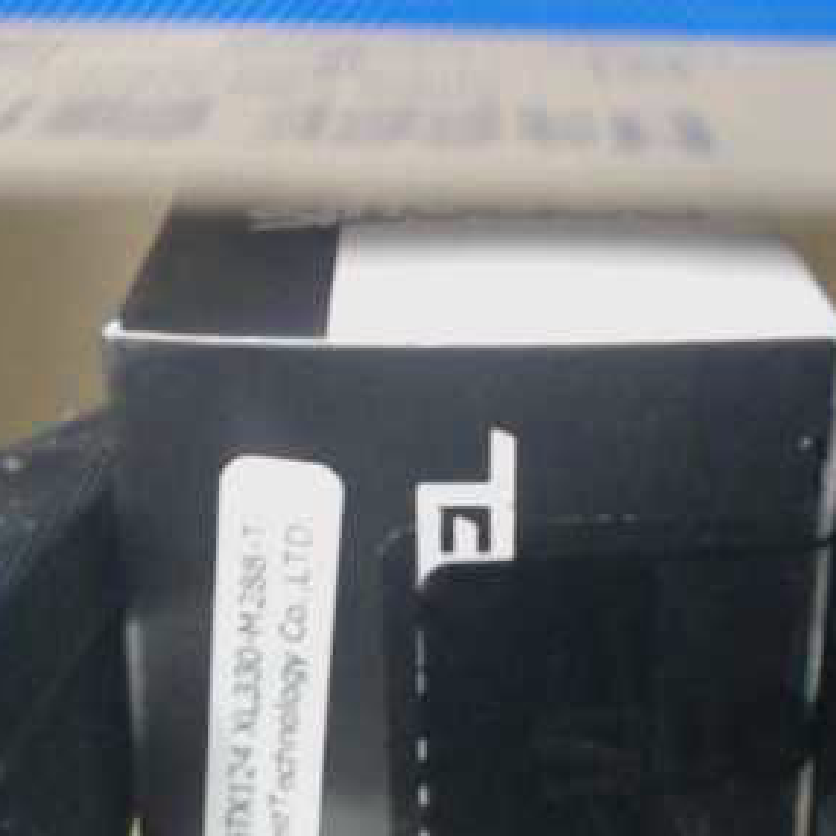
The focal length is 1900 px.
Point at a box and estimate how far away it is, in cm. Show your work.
Pixel: (480, 483)
Opposite edges: (132, 597), (822, 605)
Size in pixels = √((822 - 132)² + (605 - 597)²) = 690 px
Physical size ≈ 4.6 cm
Distance from the camera = focal length · physical size / size in pixels = 1900 · 4.6 / 690 = 12.7 cm
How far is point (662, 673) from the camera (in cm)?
12.7
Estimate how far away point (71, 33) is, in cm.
18.4
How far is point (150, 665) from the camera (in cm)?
13.0
